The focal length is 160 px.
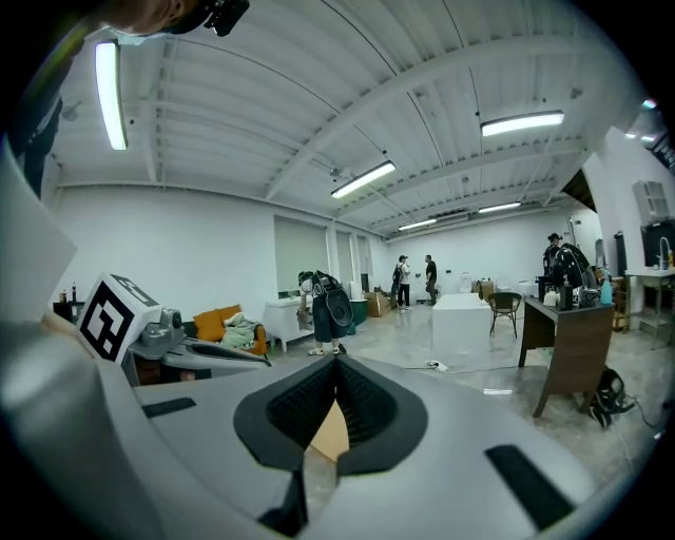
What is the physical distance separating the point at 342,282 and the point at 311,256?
3.786 feet

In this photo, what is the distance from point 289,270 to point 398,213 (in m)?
3.434

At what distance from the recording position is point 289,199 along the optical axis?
2954 millimetres

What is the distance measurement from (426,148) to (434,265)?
10.909 feet

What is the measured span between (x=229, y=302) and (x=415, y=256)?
5.341 m

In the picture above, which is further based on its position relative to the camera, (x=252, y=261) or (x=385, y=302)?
(x=385, y=302)

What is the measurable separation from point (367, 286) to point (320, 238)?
2.218 metres

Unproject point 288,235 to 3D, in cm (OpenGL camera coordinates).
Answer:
(-105.6, 79.6, -323.7)

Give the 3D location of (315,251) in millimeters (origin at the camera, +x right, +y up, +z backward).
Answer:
(-536, 518, -3748)

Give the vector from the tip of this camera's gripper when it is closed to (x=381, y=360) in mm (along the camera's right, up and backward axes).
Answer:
(553, -1054, -1734)

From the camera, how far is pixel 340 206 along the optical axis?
3.660 metres

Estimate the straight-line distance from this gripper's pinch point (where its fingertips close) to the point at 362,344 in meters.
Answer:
2.605

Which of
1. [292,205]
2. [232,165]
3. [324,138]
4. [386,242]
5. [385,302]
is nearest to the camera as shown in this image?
[324,138]

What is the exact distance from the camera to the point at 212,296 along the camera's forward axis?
2.035m

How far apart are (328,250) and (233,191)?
8.170 ft

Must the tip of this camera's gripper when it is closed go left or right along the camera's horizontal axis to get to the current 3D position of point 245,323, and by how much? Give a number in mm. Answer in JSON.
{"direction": "left", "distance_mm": 1252}

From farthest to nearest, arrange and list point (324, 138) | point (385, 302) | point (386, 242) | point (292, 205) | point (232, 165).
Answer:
point (386, 242) > point (385, 302) > point (292, 205) > point (232, 165) > point (324, 138)

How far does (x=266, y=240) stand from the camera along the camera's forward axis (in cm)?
276.7

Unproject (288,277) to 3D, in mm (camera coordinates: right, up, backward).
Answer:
(-1017, -96, -3160)

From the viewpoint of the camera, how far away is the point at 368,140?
174.5cm

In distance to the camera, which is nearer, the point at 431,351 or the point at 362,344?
the point at 431,351

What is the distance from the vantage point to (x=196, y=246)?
1925mm

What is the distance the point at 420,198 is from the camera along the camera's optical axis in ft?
11.321

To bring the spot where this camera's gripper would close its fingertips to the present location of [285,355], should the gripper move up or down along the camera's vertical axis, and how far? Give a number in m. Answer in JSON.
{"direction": "down", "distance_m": 1.182}

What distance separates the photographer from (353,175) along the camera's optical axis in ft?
7.359

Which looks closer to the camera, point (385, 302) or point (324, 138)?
point (324, 138)

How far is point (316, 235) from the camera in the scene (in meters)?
3.810
